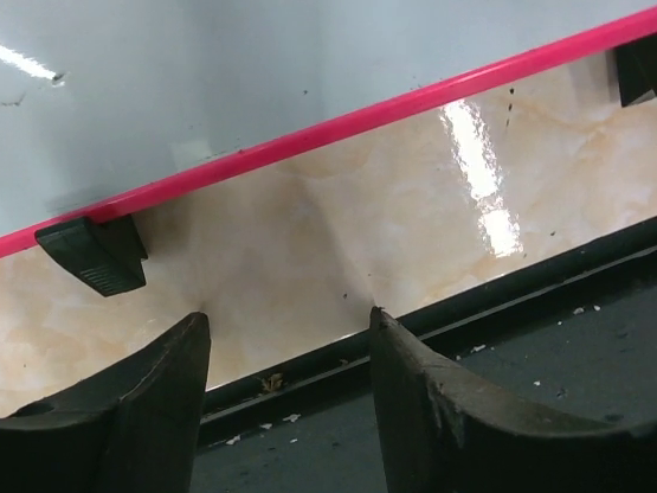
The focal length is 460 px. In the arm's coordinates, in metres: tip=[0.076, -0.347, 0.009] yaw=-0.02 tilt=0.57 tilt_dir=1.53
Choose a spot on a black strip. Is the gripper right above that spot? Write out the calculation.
Black strip: pixel (491, 369)
Going straight down, the gripper lands at: (287, 320)
Error right in the picture ≈ 0.068 m
Error up in the picture ≈ -0.017 m
Picture right, in the arm's axes = (cos(yaw), sin(yaw)) = (cos(-0.02), sin(-0.02)) = (1.000, -0.020)
Picture up, in the arm's axes = (-sin(yaw), cos(yaw)) = (0.020, 1.000)
Move = error right × picture right + error up × picture up = 0.068 × (1.000, -0.020) + (-0.017) × (0.020, 1.000) = (0.068, -0.018) m
New position = tip + move = (0.076, -0.347) + (0.068, -0.018) = (0.144, -0.365) m
Length of the move = √(0.068² + (-0.018)²) = 0.070 m
Lined up (within 0.02 m)? 0.070 ≥ 0.02, so no
